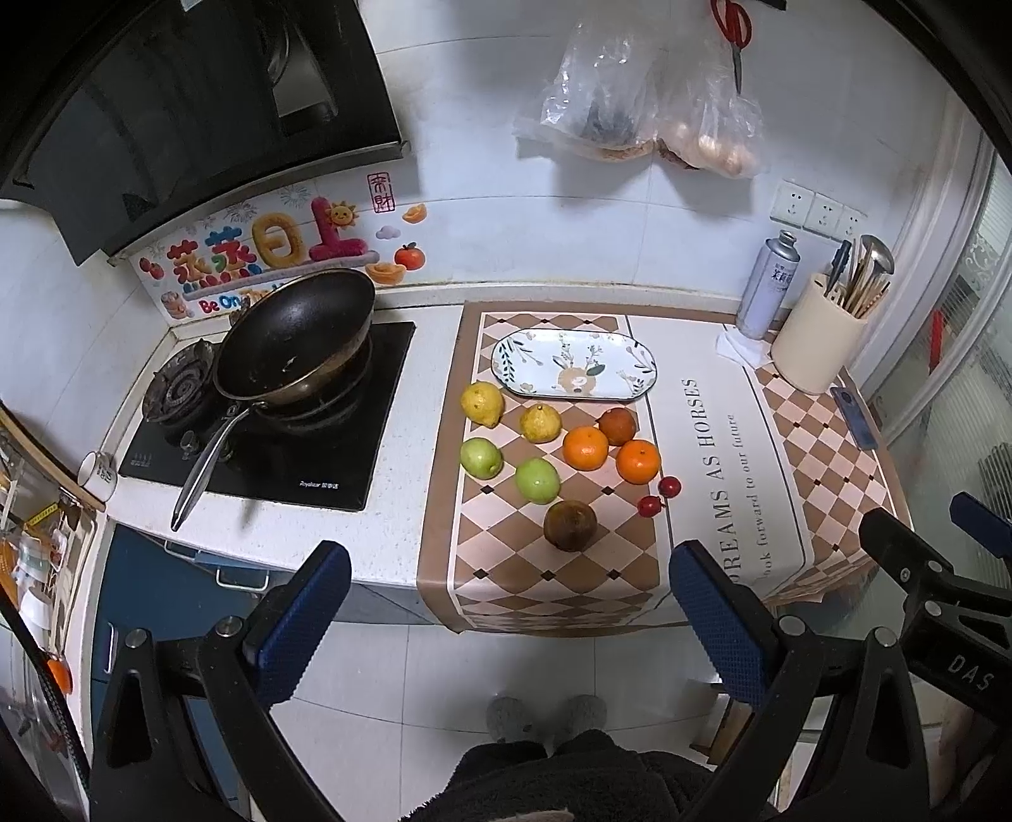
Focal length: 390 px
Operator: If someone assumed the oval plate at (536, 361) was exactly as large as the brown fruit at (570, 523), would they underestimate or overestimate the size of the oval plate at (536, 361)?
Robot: underestimate
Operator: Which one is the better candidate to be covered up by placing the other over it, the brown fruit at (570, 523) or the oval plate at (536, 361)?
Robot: the brown fruit
